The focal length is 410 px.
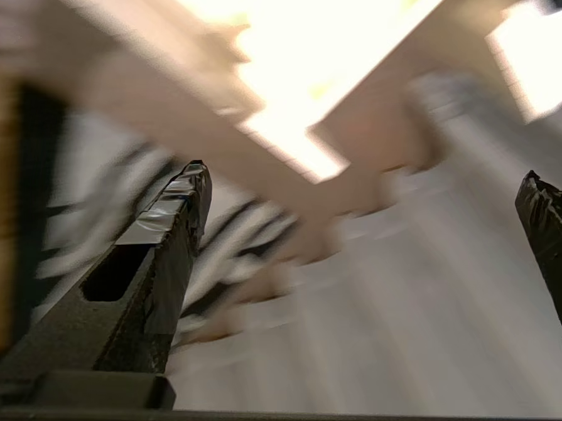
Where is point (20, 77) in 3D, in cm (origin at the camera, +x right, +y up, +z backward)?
(-37.1, 19.2, -62.3)

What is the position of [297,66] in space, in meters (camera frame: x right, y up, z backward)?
(0.017, 0.141, -0.393)

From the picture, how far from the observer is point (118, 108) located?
0.687m

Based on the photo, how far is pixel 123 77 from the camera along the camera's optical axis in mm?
661

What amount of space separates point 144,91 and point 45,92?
0.449 ft

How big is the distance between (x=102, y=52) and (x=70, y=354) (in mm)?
663

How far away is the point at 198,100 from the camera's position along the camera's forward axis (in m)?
0.720

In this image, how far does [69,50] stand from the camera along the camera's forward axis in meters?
0.621

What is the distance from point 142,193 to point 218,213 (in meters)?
0.151

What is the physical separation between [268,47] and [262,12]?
0.030 meters

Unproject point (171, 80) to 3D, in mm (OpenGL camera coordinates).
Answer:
(-179, 218, -697)

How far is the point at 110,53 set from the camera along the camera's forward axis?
2.093 ft

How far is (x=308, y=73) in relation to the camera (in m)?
0.399

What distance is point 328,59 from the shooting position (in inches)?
15.27

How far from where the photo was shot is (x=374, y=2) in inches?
14.58

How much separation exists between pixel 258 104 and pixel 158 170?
499mm

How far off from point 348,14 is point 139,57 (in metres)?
0.410

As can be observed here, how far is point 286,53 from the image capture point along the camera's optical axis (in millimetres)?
384
